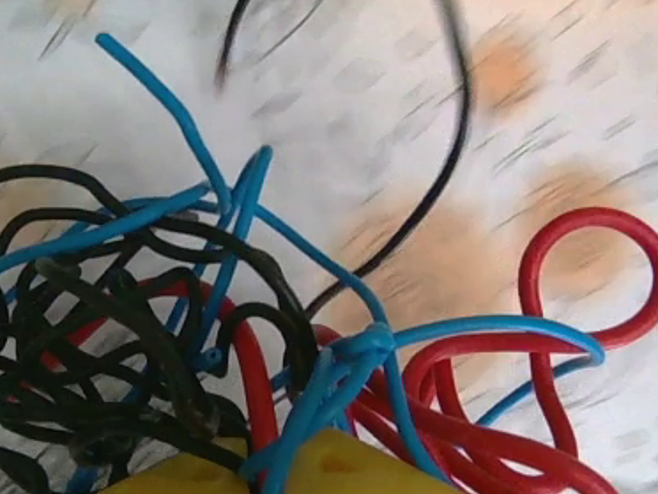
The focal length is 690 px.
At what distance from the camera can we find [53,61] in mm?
117

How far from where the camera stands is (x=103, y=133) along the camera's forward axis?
0.120 metres

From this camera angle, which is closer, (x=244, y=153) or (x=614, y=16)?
(x=244, y=153)

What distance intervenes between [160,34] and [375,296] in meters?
0.063

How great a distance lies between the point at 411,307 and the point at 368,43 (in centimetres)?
5.4

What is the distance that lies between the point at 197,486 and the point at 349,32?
9.6cm

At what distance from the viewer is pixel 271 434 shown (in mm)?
80

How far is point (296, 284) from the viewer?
0.432 ft

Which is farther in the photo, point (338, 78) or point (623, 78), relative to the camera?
point (623, 78)

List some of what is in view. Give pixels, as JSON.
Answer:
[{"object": "blue cable", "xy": [359, 347]}, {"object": "cables", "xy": [122, 340]}]

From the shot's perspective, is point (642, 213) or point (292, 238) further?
point (642, 213)

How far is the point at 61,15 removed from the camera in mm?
118

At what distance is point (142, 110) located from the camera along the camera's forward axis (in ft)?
0.402

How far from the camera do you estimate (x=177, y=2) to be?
0.126 meters

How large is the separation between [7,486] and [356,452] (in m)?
0.064

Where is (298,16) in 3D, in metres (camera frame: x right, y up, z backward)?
(-0.006, 0.046, -0.135)

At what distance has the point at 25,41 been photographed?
0.115 metres

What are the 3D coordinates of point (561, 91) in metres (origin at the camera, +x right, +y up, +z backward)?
(0.051, 0.035, -0.157)
